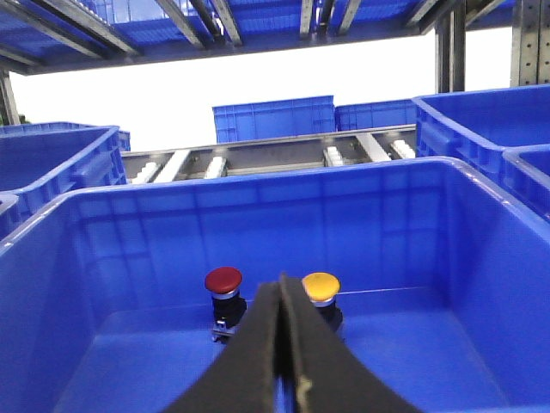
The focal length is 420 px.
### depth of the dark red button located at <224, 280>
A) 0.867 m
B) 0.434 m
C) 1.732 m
B)

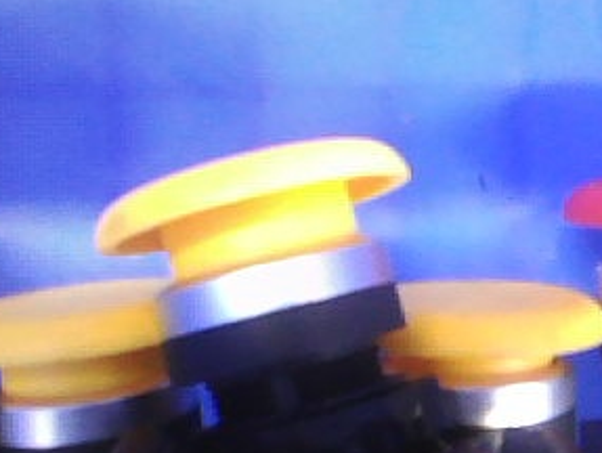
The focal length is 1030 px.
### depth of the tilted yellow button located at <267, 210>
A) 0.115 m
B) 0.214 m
A)

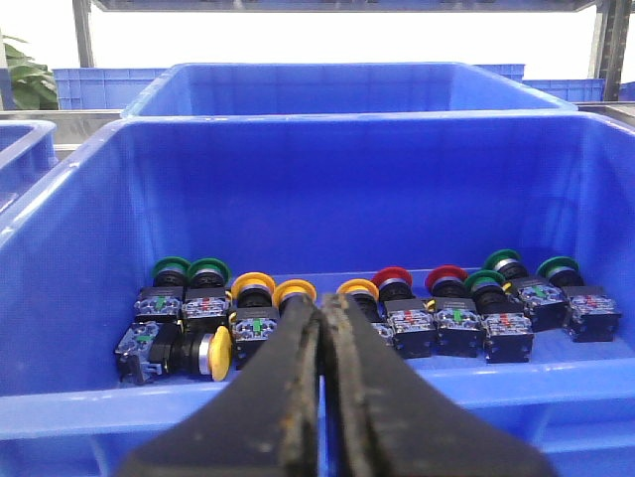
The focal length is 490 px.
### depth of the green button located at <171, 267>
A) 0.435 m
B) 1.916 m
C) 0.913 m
A)

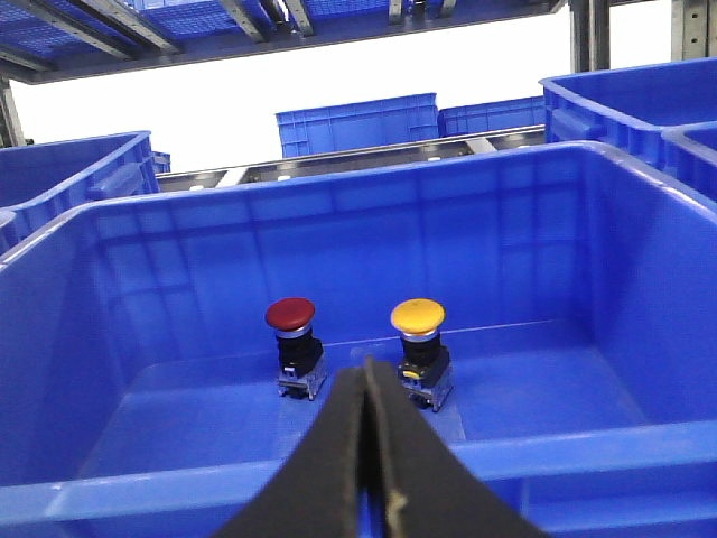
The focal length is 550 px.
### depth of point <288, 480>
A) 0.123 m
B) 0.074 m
B)

